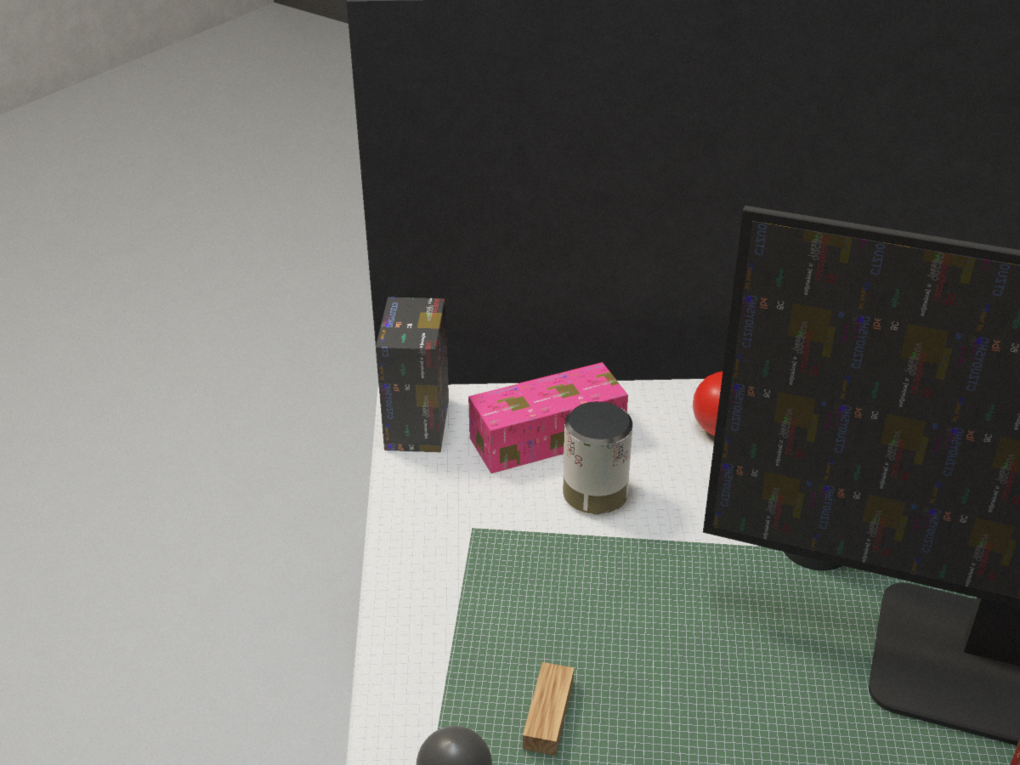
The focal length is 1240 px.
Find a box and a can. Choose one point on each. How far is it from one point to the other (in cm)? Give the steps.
Box: at (413, 374), depth: about 140.2 cm
Can: at (597, 457), depth: about 132.8 cm
Offset across the image: about 22.2 cm
Depth offset = 140.2 - 132.8 = 7.4 cm
Straight-line distance = sqrt(offset across the image^2 + depth offset^2) = sqrt(22.2^2 + 7.4^2) = 23.4 cm
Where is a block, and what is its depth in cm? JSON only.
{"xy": [548, 709], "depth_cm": 114.4}
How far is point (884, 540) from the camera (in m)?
1.15
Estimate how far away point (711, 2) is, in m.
1.40
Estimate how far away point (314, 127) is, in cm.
422.6
